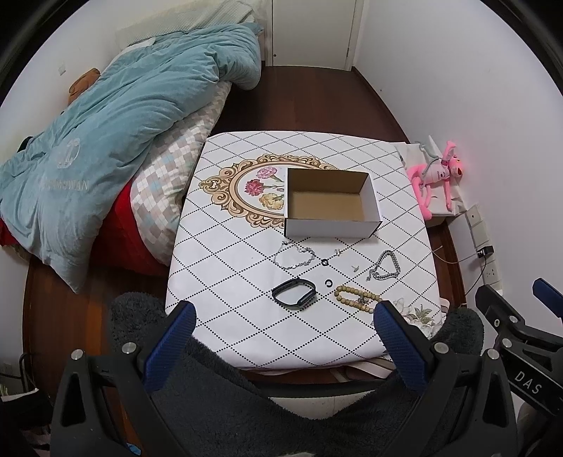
Q1. How wide is the cardboard box, so I know how far to open the claw? Reply in plain English.
A1. 194 mm

Q2. Distance of the cardboard box from the lens? Reply in plain English.
A2. 462 mm.

